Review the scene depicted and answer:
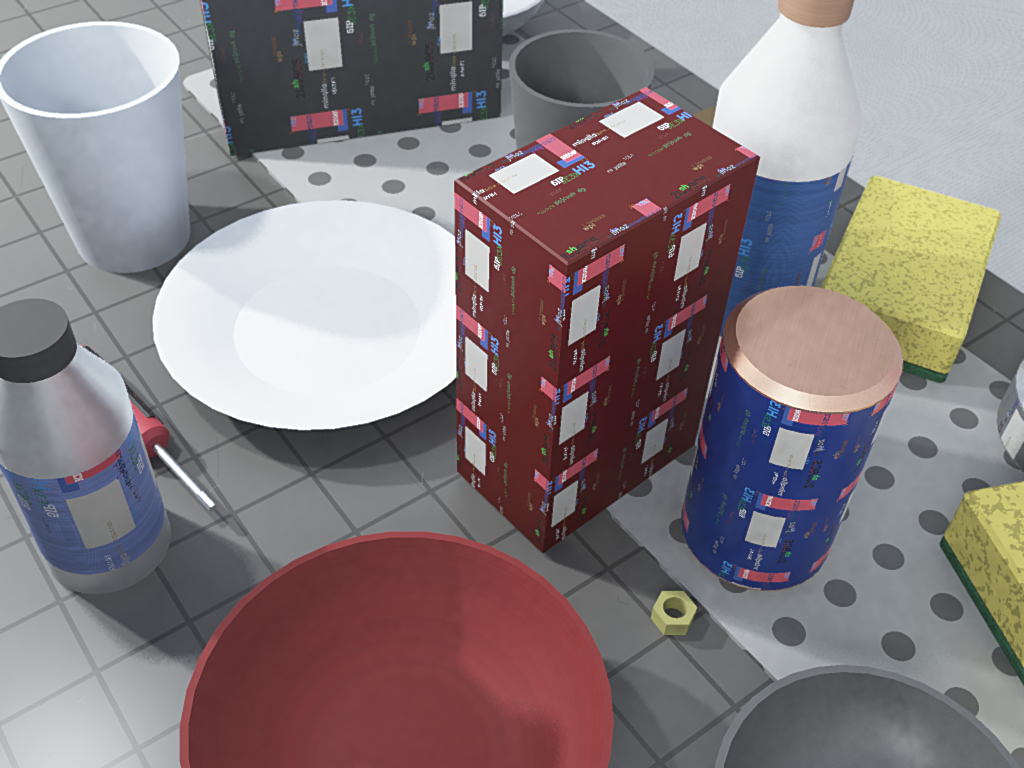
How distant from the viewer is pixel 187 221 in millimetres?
626

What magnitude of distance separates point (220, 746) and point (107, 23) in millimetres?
381

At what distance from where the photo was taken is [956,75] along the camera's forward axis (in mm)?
2508

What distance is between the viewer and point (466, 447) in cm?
50.1

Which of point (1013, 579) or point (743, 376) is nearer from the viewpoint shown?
point (743, 376)

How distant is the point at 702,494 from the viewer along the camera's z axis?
464 millimetres

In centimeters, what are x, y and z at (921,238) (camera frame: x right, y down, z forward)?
(21.6, -7.7, 59.5)

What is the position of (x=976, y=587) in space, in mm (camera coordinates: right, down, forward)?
(197, 86, 477)

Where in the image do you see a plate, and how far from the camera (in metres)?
[313, 315], 0.586 metres

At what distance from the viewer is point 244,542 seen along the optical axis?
495 millimetres

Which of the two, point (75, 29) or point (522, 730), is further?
point (75, 29)

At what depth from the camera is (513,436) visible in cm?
46.0

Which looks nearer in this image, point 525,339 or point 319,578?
point 525,339

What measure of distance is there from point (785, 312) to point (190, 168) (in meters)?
0.406

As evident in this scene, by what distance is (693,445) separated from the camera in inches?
21.11

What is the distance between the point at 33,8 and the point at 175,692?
1.868 ft

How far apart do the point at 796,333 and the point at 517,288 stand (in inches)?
4.14

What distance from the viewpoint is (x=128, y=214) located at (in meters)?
0.582
